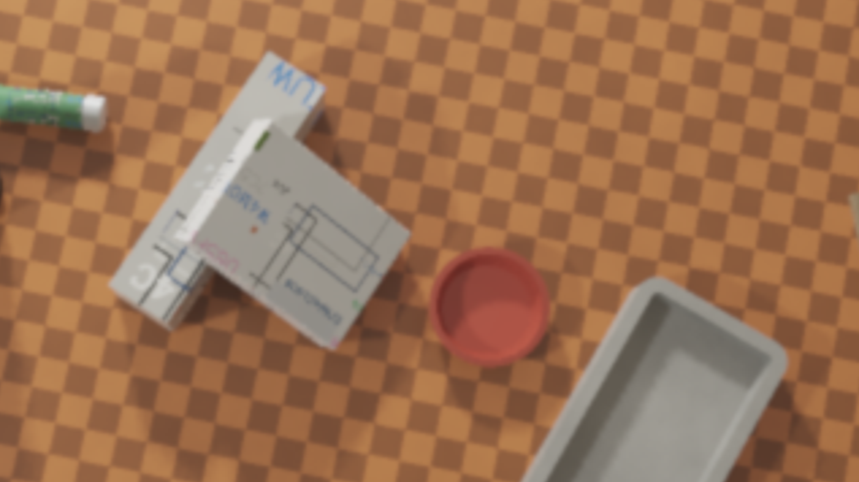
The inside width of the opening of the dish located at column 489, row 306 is 2.1 inches.
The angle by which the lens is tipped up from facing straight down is 13°.
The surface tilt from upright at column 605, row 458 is 90°.
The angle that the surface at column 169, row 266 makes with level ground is 0°.
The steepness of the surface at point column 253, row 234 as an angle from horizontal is 28°.
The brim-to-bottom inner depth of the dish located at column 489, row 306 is 0.4 inches.
